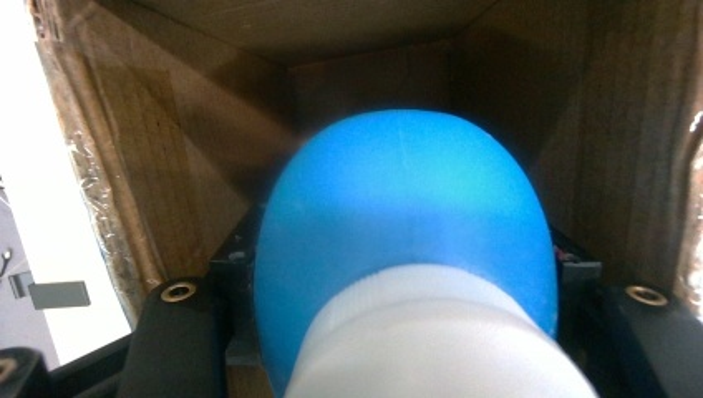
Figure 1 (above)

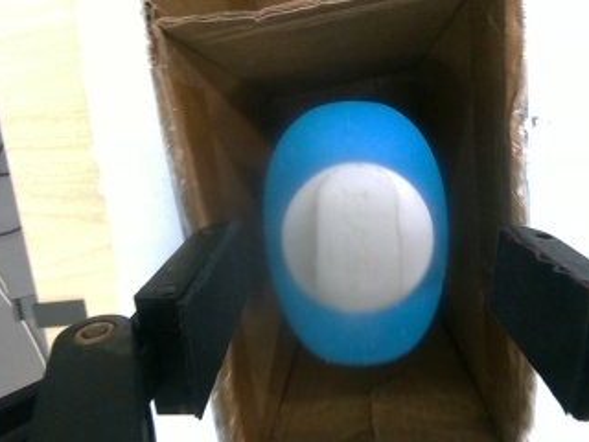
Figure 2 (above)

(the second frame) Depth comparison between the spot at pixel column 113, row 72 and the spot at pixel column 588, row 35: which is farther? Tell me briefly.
The spot at pixel column 113, row 72 lies farther out.
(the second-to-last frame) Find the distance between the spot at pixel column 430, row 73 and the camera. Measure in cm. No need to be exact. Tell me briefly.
Roughly 23 cm from the viewpoint.
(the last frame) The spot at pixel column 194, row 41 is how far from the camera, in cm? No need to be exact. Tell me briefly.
Looks like 14 cm.
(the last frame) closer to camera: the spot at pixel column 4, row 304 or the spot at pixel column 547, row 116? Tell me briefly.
The spot at pixel column 547, row 116 is closer.
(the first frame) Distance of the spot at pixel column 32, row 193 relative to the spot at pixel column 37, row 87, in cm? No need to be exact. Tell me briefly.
8 cm
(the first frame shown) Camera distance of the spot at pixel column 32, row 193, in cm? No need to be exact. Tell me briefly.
It's 27 cm away.
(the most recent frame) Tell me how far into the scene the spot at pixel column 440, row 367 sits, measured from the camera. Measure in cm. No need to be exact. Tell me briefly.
16 cm from the camera.
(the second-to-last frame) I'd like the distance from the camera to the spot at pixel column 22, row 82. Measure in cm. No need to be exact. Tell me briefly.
Estimated at 25 cm.
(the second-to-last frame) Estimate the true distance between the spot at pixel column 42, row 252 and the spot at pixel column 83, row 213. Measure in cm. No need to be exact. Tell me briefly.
roughly 5 cm
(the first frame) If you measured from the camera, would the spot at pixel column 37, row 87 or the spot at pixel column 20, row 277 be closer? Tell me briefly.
Pretty sure it's the spot at pixel column 37, row 87.
